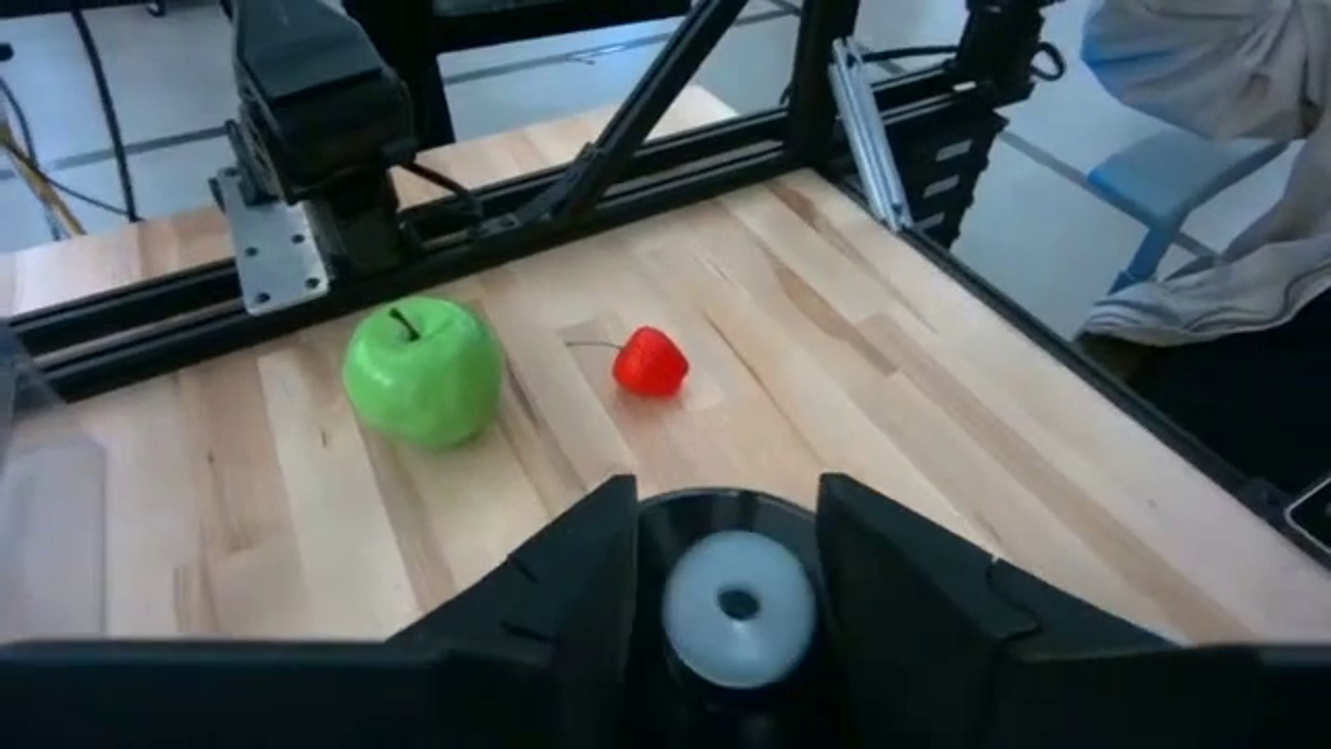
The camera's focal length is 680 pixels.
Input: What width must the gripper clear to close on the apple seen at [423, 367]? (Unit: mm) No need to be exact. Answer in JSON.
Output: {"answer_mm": 77}
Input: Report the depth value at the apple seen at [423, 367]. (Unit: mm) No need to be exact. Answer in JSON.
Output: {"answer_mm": 335}
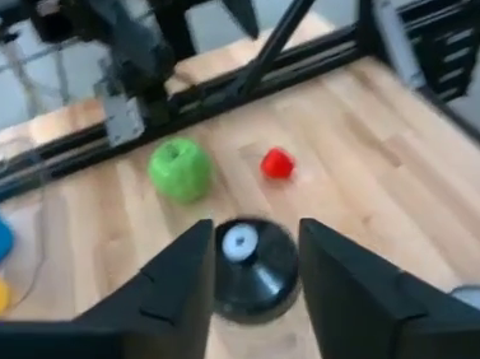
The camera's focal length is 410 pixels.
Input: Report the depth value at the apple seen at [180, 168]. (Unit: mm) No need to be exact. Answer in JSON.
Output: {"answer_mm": 509}
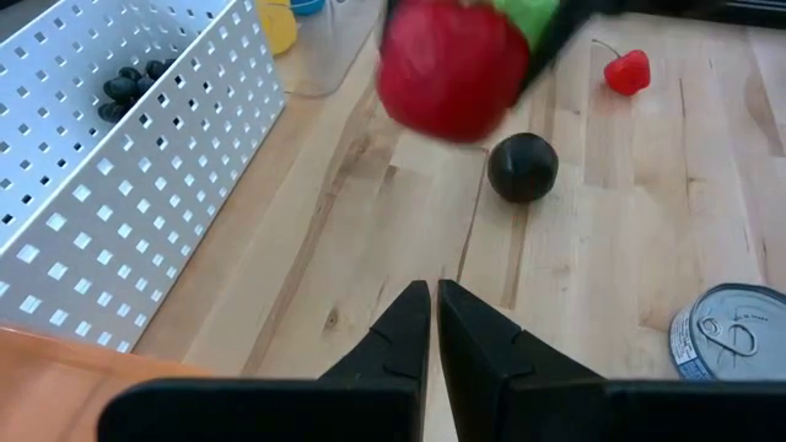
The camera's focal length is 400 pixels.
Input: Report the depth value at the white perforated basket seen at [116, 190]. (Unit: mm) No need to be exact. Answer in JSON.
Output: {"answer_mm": 240}
